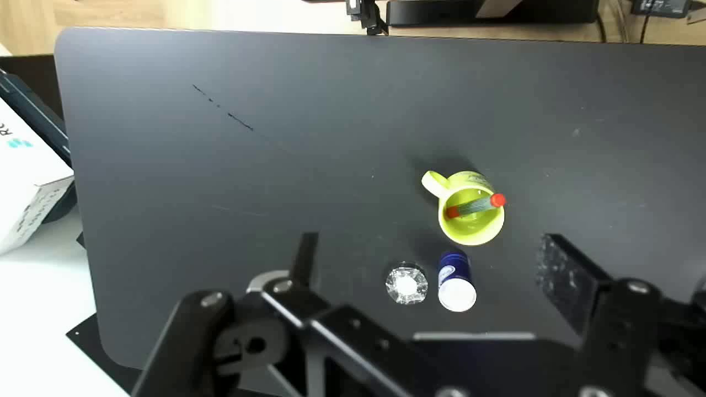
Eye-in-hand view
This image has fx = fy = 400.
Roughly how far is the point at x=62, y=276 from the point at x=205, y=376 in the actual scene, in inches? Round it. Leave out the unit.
55
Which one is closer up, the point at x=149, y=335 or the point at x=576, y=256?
point at x=576, y=256
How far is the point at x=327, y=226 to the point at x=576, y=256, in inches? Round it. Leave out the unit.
23
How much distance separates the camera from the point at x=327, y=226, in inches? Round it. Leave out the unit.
28
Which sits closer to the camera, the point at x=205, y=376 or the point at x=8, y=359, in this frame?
point at x=205, y=376
